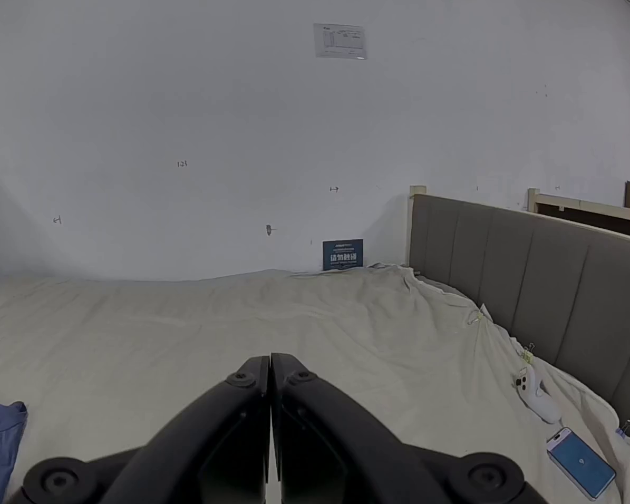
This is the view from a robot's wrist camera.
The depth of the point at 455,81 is 118.4 cm.
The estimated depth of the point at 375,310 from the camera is 83.0 cm.
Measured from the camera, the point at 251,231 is 118.7 cm away.
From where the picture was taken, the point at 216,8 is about 91.4 cm away.
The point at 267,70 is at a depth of 103.3 cm.
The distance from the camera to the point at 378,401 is 49.8 cm.
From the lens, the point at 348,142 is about 117.0 cm away.
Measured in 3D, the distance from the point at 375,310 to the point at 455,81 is 114.1 cm.
